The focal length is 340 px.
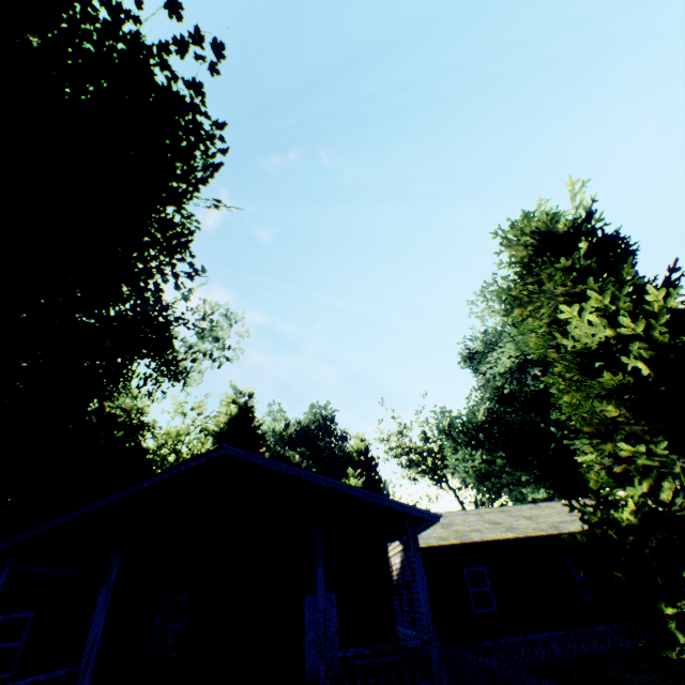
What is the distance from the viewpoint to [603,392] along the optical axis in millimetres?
8273

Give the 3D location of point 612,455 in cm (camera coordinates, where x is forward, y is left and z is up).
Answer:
(809, -639, -267)

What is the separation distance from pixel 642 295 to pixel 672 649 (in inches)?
269

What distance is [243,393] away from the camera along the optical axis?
139 feet

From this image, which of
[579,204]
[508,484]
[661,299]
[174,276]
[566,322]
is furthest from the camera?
[508,484]

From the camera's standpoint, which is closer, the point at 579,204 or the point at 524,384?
the point at 579,204

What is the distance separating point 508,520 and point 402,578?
20.8ft

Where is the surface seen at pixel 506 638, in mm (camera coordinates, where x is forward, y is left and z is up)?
(13984, -6708, -12083)

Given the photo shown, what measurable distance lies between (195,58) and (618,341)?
1887 centimetres

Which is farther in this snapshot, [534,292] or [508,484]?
[508,484]

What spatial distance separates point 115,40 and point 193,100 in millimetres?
3033

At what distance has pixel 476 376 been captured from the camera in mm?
38750

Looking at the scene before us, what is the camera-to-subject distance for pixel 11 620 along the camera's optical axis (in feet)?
61.5

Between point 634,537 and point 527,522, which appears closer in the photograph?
point 634,537

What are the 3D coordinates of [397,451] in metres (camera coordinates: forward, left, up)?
(53.44, -8.60, -16.95)

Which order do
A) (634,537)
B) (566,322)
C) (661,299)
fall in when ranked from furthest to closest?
(566,322) → (661,299) → (634,537)

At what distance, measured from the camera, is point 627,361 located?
7160 mm

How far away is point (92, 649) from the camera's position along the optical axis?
736cm

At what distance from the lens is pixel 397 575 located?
19141mm

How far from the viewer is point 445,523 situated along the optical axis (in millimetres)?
18312

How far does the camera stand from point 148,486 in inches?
351

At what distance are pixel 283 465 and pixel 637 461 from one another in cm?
797

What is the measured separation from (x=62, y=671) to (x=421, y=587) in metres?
10.7
